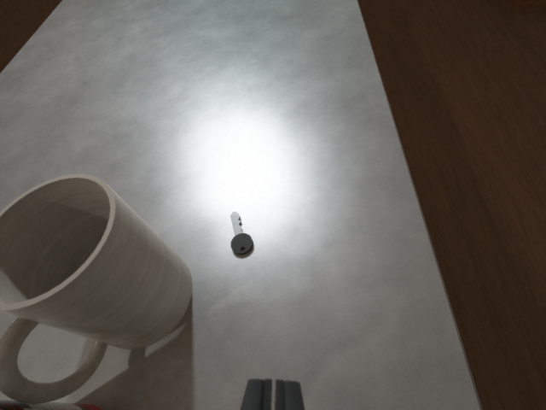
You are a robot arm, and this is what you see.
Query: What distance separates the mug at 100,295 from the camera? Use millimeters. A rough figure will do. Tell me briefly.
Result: 165 mm, roughly.
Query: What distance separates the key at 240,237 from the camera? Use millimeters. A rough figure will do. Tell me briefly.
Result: 266 mm, roughly.
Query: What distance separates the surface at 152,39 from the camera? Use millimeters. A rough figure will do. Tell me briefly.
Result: 508 mm, roughly.
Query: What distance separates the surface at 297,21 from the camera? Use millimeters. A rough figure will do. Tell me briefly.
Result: 458 mm, roughly.
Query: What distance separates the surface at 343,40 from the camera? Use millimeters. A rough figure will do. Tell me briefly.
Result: 410 mm, roughly.
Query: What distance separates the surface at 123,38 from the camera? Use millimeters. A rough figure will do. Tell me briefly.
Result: 529 mm, roughly.
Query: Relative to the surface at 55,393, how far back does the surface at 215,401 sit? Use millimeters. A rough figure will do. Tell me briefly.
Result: Close to 28 mm.
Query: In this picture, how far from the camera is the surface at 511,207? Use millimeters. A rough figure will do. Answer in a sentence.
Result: The depth is 1229 mm.
